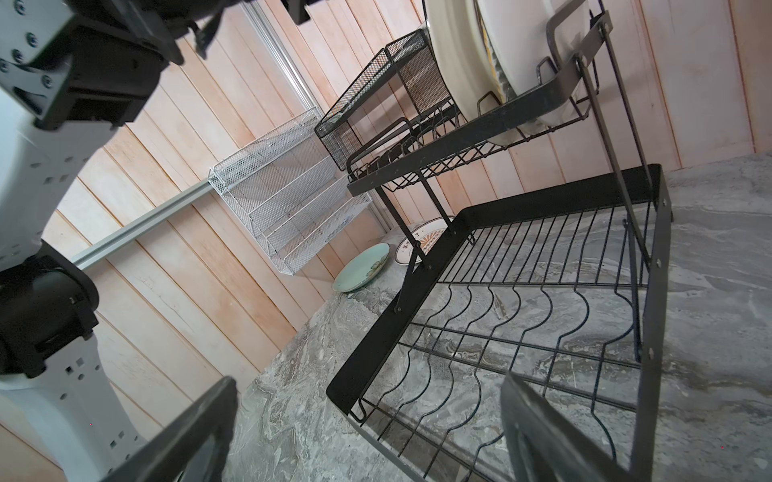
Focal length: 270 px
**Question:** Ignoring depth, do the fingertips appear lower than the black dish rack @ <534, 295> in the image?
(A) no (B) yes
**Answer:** (B) yes

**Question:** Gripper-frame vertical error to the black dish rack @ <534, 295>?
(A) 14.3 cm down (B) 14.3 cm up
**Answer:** (A) 14.3 cm down

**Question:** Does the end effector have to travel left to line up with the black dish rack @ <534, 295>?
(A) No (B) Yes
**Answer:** (A) No

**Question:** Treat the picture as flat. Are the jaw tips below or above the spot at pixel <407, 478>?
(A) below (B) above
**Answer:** (B) above

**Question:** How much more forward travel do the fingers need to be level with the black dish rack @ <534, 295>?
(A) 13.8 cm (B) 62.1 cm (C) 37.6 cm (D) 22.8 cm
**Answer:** (D) 22.8 cm

